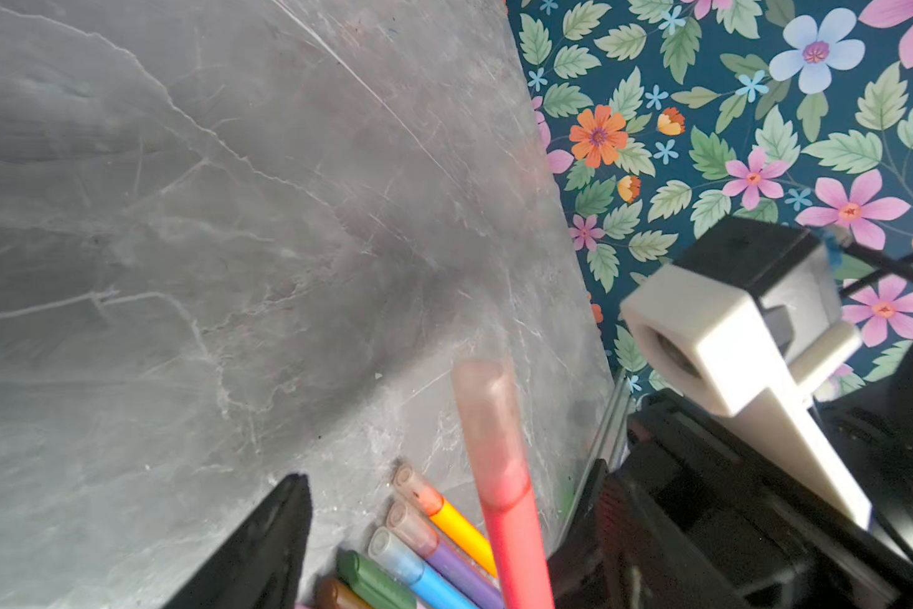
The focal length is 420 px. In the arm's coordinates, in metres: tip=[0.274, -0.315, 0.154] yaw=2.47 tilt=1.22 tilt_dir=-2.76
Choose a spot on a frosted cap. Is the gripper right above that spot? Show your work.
Frosted cap: at (390, 553)
Spot straight below the gripper: (173, 501)
Offset right in the image ≈ 0.119 m
Offset up in the image ≈ -0.026 m
Image right, in the arm's axes = (cos(yaw), sin(yaw)) = (cos(2.47), sin(2.47)) = (-0.783, 0.622)
Image up, in the arm's axes = (-sin(yaw), cos(yaw)) = (-0.622, -0.783)
Move = offset right × image right + offset up × image up = 0.119 × (-0.783, 0.622) + (-0.026) × (-0.622, -0.783) = (-0.077, 0.094) m
Target = tip + move = (0.274, -0.315) + (-0.077, 0.094) = (0.197, -0.221) m
Distance to move = √((-0.077)² + 0.094²) = 0.122 m
Lined up (within 0.02 m)? 0.122 ≥ 0.02, so no
